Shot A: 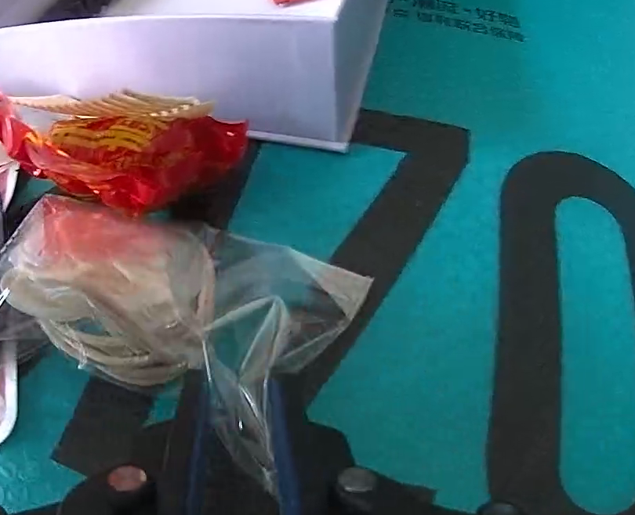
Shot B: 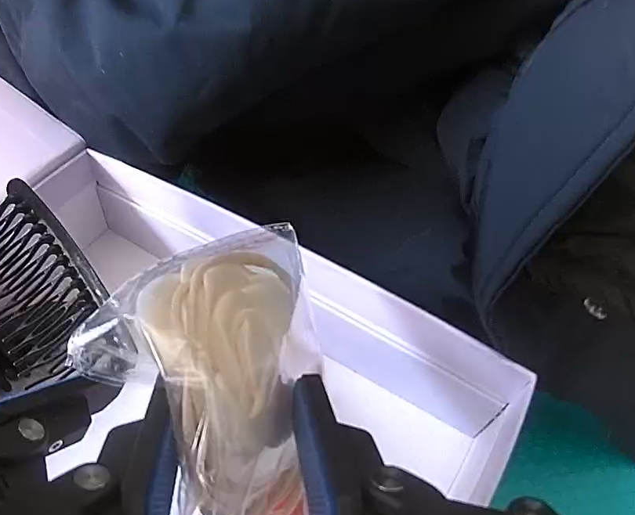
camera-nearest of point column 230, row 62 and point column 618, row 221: point column 230, row 62
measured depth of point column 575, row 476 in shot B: 18.4 centimeters
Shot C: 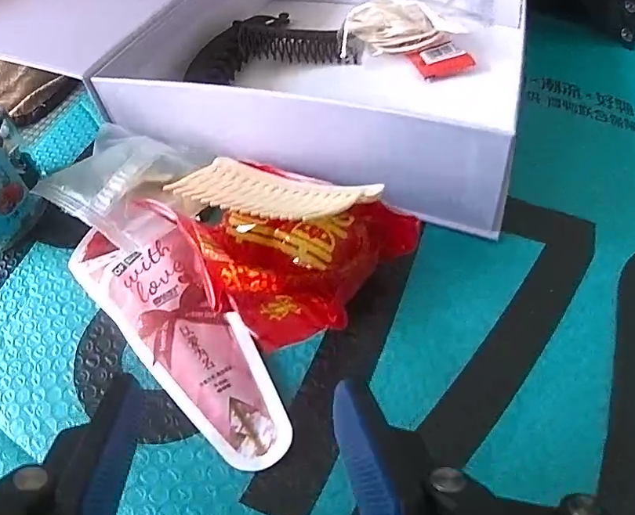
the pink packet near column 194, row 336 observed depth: 19.0 centimeters
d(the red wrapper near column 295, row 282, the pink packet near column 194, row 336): 5.0 centimeters
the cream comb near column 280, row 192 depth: 20.4 centimeters
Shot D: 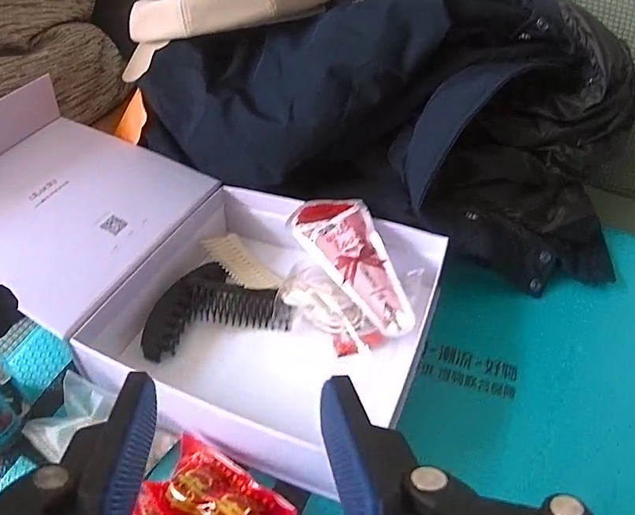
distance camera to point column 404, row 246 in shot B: 18.9 centimeters
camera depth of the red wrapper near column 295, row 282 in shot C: 17.6 centimeters
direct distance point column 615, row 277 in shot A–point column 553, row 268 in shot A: 2.9 centimeters
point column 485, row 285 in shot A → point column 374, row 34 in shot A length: 14.4 centimeters
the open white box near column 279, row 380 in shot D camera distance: 35.4 centimeters
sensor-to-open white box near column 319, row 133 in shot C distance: 20.6 centimeters
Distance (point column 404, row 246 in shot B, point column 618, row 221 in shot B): 9.3 centimeters
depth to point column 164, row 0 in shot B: 14.0 centimeters
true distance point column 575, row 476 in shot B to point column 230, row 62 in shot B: 22.4 centimeters
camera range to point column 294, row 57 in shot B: 14.4 centimeters
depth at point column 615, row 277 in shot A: 16.0 centimeters
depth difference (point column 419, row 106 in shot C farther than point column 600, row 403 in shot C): 11.0 centimeters
